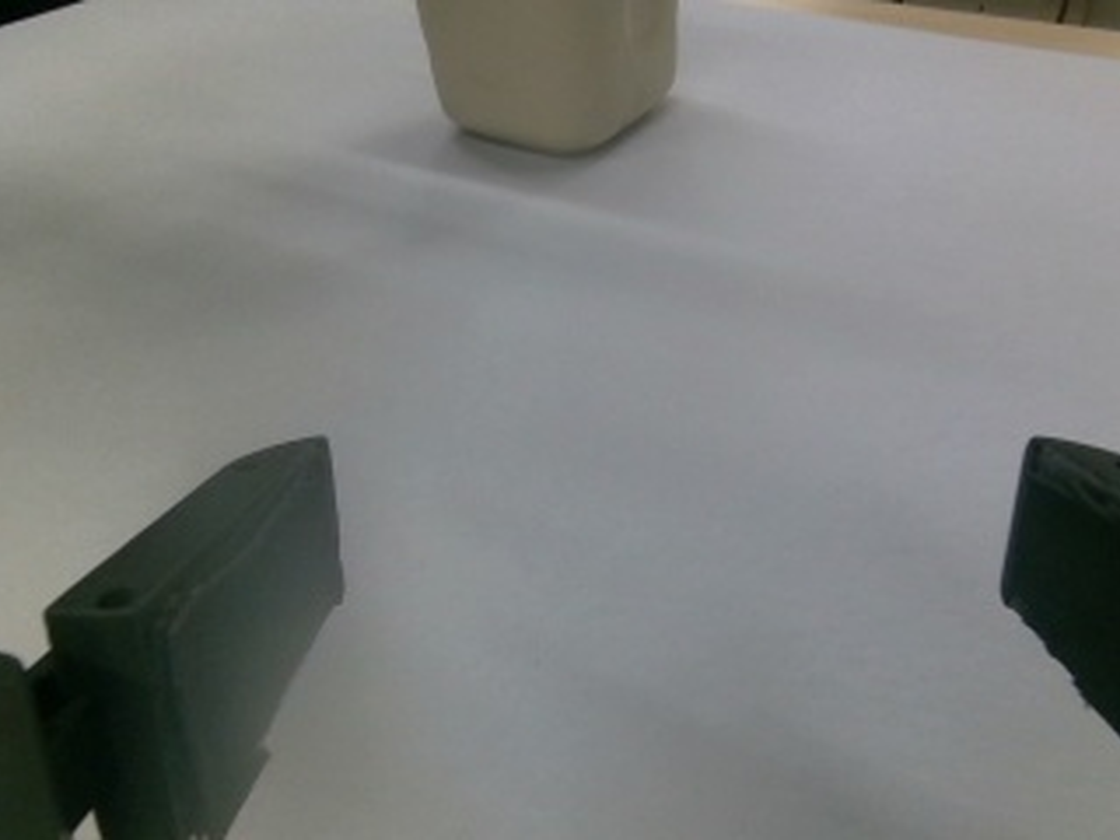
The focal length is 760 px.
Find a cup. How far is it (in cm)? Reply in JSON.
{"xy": [551, 64], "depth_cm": 26.1}
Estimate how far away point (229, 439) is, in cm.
19.5
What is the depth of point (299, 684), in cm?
14.5
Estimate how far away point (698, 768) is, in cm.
12.9
